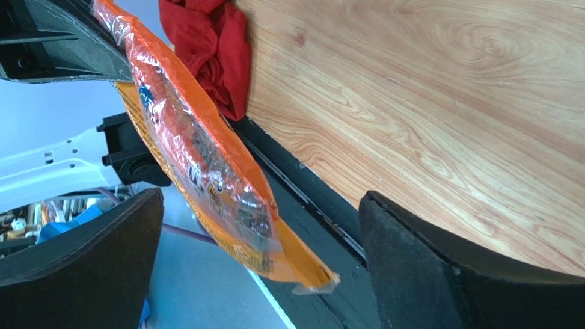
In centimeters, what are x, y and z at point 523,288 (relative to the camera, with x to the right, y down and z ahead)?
(3.2, 1.7, 5.7)

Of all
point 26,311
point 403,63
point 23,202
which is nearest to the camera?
point 26,311

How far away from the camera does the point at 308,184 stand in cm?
42.8

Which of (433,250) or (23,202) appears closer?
(433,250)

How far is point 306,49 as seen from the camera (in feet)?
1.35

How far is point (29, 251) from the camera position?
0.09 metres

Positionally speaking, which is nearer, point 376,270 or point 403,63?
point 376,270

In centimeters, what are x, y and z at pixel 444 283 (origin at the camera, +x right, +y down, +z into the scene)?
(3.0, 2.4, 8.1)

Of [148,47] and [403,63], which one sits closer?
[148,47]

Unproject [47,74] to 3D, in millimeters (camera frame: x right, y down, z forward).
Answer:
(-136, -50, 202)

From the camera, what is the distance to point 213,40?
1.644ft

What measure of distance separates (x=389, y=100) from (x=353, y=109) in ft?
0.13

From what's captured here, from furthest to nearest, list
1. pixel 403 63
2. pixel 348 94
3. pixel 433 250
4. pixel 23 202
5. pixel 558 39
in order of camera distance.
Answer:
pixel 23 202 → pixel 348 94 → pixel 403 63 → pixel 558 39 → pixel 433 250

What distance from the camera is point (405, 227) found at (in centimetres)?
10.4

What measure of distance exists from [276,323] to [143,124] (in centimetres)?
33.8

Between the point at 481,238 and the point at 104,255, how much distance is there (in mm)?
260

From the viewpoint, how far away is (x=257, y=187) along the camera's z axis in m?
0.13

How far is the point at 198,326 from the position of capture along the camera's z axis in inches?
23.69

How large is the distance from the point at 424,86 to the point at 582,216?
13.3 cm

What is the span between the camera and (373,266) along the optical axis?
0.13m

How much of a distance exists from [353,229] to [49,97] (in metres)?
0.60

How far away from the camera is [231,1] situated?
0.52 meters

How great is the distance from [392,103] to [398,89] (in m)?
0.01
